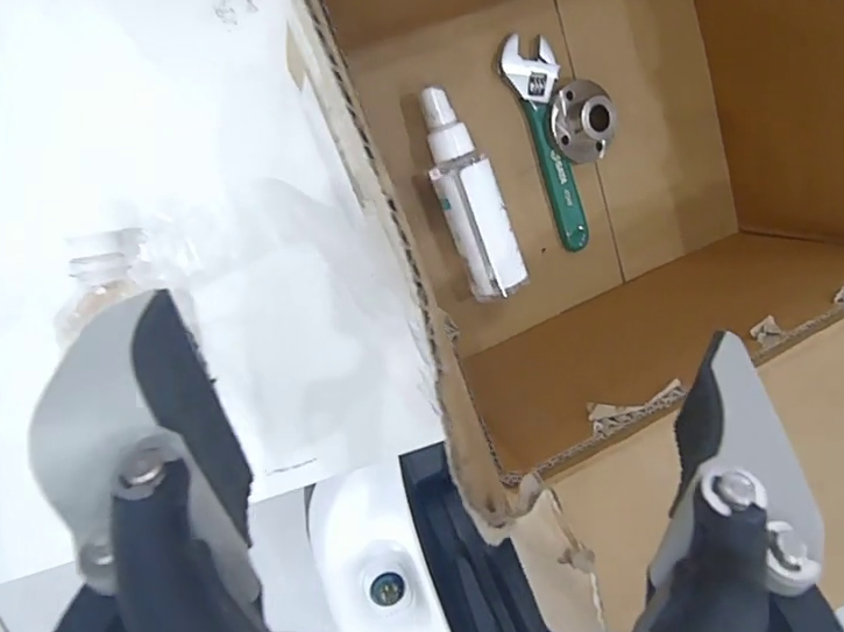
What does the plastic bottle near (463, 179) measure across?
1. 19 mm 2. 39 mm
2.
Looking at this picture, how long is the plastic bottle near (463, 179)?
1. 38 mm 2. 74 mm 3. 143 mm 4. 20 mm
3.
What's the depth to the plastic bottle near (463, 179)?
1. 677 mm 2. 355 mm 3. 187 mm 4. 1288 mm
2.
